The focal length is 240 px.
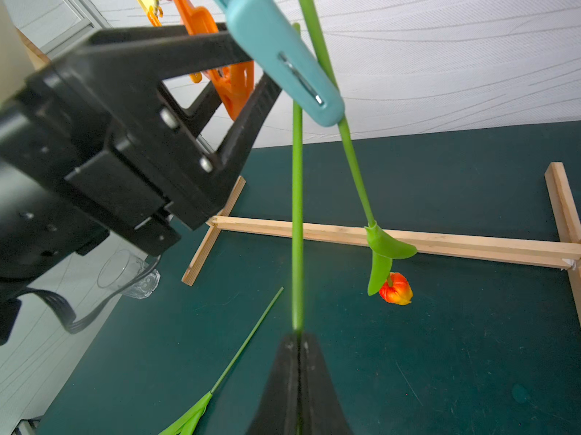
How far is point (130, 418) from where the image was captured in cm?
41.3

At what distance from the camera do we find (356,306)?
36.6 centimetres

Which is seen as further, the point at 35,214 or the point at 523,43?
the point at 523,43

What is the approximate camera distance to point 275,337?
389 mm

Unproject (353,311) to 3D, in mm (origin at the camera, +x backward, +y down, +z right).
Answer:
(-363, 130, 93)

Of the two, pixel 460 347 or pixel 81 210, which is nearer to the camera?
pixel 81 210

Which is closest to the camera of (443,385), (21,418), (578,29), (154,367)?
(443,385)

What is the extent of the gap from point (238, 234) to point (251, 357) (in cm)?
24.7

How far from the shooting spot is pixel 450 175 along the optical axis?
424 mm

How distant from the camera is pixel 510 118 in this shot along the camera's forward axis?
0.42 metres

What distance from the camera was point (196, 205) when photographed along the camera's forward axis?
11.4cm

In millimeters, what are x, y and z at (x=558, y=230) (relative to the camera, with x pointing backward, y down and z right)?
(-315, 16, 348)

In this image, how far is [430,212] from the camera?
1.311 ft

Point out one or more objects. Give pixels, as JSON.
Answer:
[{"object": "orange tulip", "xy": [394, 288]}]

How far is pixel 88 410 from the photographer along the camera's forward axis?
45.8 centimetres

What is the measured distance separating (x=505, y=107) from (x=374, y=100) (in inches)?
8.75

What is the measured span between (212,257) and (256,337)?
21.4 centimetres

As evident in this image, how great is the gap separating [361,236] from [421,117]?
28.2cm
